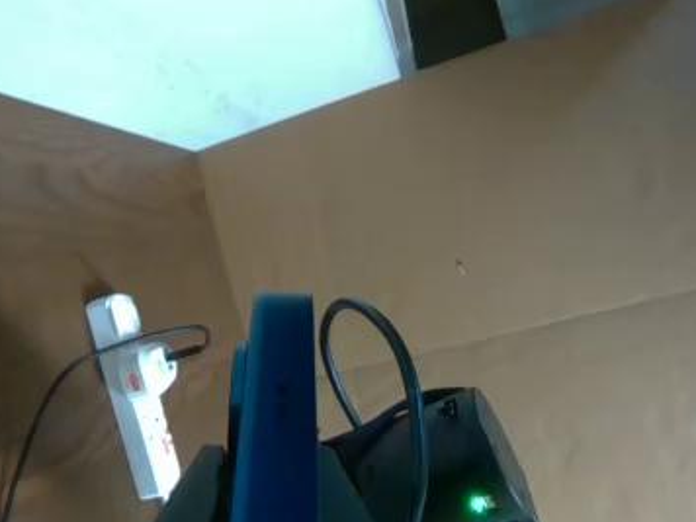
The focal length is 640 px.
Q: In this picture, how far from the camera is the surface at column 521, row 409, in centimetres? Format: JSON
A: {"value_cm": 96.1}
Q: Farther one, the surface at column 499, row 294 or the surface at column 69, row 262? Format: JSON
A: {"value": "surface at column 499, row 294"}
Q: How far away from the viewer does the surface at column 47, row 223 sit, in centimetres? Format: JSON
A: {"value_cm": 58.2}
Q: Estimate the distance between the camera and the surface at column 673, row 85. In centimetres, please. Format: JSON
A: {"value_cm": 89.7}
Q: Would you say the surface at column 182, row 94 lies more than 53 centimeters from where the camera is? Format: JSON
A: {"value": true}
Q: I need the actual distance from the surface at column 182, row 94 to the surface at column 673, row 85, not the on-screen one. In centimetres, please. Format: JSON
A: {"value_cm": 64.8}
